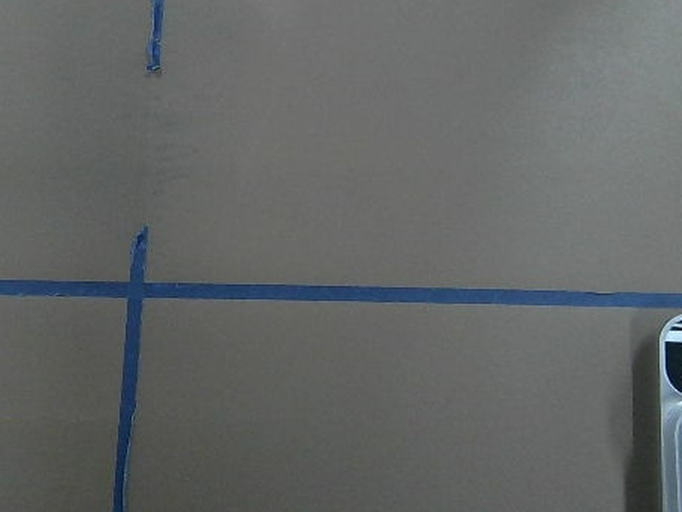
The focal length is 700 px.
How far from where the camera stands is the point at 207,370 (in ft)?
1.458

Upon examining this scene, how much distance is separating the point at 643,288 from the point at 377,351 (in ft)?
0.600

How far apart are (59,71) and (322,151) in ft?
0.611

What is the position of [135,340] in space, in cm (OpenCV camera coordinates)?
(-13.1, 5.4, 44.7)

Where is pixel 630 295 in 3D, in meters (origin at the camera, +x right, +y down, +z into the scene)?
(0.192, 0.026, 0.458)

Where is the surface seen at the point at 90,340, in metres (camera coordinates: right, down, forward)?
(-0.159, 0.054, 0.446)

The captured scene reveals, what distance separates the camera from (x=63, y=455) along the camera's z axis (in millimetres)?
434

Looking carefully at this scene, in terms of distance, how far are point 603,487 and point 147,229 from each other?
0.336 metres

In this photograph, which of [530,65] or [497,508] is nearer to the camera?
[497,508]

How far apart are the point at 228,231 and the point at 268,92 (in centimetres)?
10.0

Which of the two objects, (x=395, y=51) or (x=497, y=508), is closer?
(x=497, y=508)

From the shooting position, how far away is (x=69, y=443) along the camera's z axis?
17.15 inches

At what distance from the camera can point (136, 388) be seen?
442 mm

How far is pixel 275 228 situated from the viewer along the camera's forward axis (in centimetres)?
46.0

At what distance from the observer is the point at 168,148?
18.38 inches

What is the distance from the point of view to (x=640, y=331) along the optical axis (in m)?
0.454

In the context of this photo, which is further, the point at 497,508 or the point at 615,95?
the point at 615,95

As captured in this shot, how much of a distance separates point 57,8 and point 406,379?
0.346m

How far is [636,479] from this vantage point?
0.440 m

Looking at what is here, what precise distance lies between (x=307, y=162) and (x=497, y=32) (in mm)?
164

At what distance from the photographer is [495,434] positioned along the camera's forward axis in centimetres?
44.2
